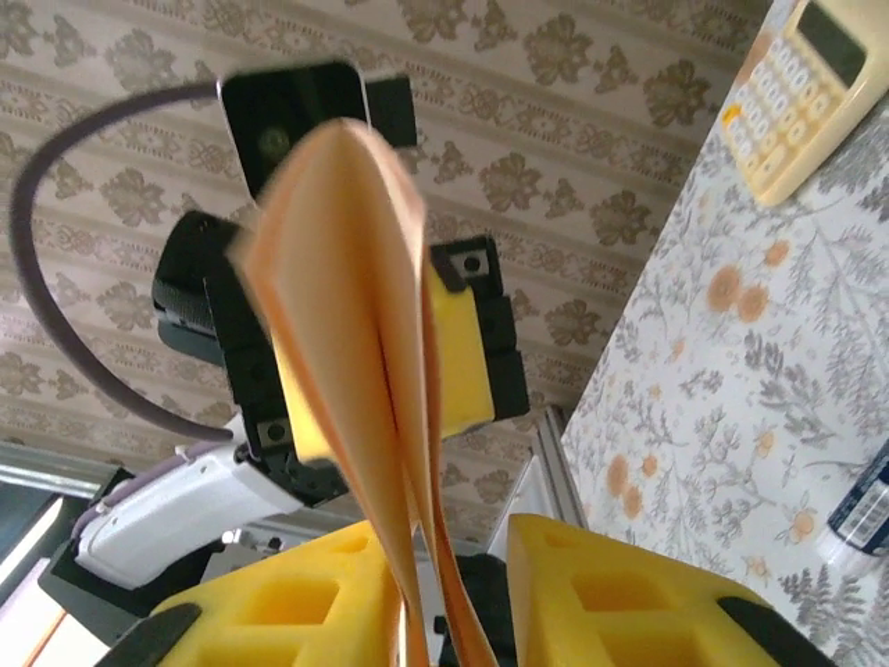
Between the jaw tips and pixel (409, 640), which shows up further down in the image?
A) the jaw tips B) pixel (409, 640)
B
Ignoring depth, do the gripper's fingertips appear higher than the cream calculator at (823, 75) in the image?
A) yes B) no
B
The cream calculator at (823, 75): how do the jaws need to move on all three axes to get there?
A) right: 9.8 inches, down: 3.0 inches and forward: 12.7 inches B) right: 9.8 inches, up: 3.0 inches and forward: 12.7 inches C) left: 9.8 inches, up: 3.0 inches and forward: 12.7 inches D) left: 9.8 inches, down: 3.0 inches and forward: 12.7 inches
B
